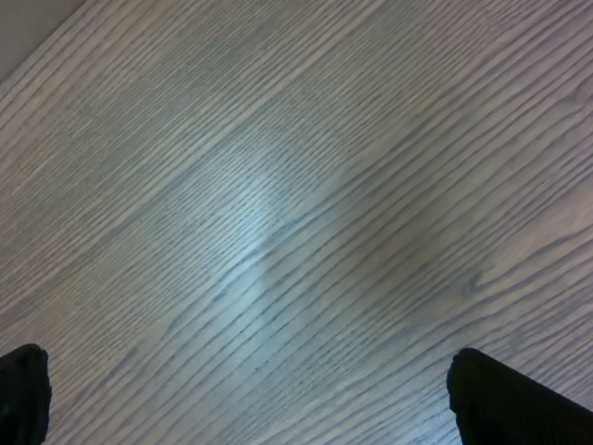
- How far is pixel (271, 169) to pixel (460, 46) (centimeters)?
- 16.9 centimeters
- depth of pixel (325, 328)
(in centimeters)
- 31.6 centimeters
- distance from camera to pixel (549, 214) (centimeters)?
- 31.0 centimeters
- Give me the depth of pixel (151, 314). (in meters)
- 0.320 meters
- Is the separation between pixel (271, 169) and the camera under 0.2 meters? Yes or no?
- no
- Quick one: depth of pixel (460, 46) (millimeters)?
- 310 millimeters
